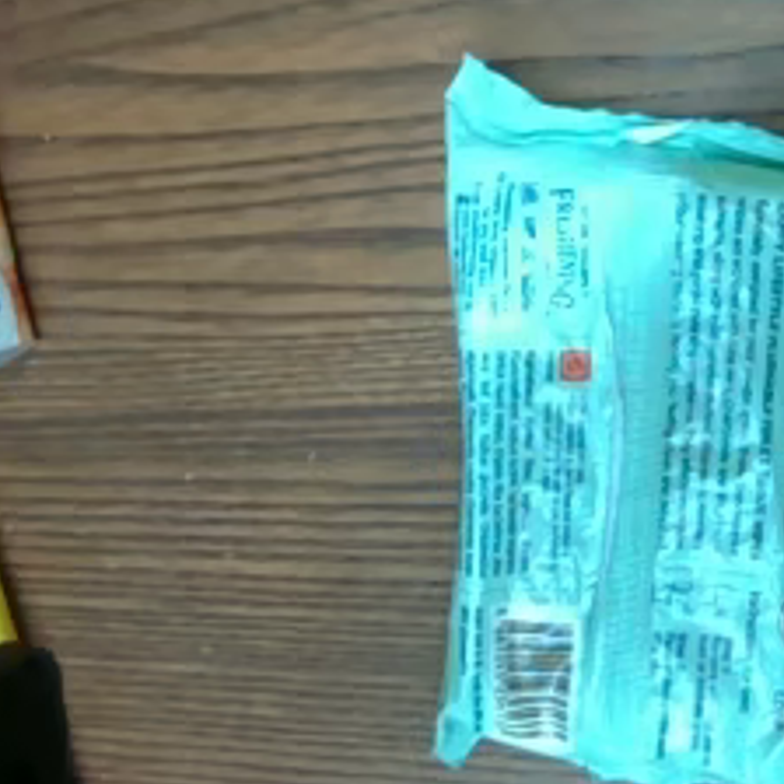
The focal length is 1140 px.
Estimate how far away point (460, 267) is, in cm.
19.3
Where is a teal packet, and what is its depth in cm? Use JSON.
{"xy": [680, 250], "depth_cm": 18.0}
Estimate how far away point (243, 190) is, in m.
0.224
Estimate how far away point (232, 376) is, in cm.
23.0
